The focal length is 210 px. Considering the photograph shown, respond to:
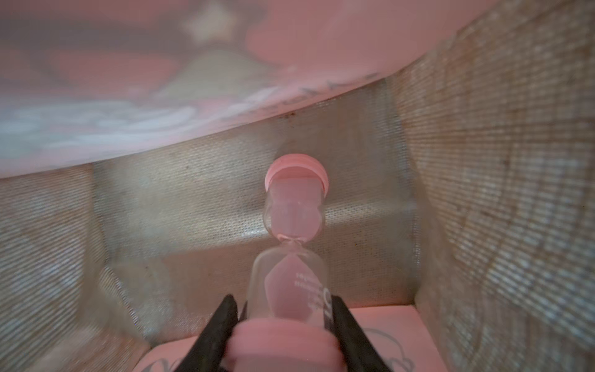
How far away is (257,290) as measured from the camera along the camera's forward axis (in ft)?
0.277

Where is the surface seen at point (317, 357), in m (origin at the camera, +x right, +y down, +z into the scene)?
(0.010, 0.051, 0.067)

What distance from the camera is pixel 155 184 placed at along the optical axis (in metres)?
0.153

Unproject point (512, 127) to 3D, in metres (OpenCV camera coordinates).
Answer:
(0.066, -0.016, 0.061)

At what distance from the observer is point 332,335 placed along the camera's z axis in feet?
0.244

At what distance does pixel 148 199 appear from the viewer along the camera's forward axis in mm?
156

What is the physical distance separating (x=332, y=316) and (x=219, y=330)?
0.043 meters

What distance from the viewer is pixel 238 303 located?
0.181 metres

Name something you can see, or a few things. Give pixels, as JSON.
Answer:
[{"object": "pink hourglass", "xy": [294, 225]}]

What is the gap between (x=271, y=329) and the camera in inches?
2.81

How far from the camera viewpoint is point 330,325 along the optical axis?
8.2 cm

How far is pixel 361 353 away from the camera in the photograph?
0.200 feet
